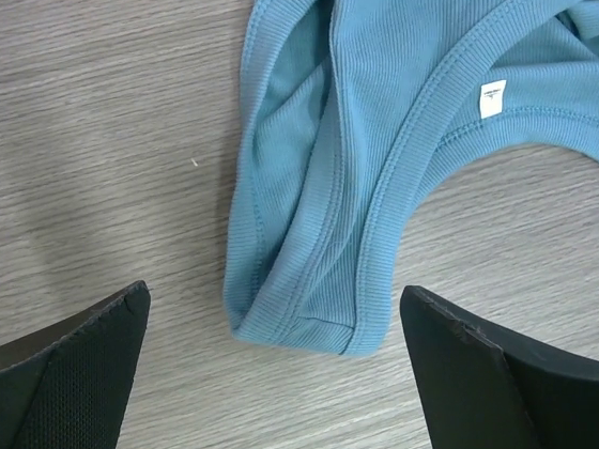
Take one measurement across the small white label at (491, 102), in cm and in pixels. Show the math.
Physical span ≈ 1.5 cm
Edge pixels: (490, 115), (493, 82)
Apparent span = √((493 − 490)² + (115 − 82)²) = 33 px
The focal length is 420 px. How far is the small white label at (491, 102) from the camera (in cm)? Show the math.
Distance = focal length × physical span / apparent span = 420 × 1.5 / 33 = 19.1 cm
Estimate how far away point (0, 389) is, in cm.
7.0
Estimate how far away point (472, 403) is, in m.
0.10
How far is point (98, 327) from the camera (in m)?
0.11
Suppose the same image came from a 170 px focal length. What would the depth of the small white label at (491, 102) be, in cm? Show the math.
Distance = focal length × physical span / apparent span = 170 × 1.5 / 33 = 7.7 cm
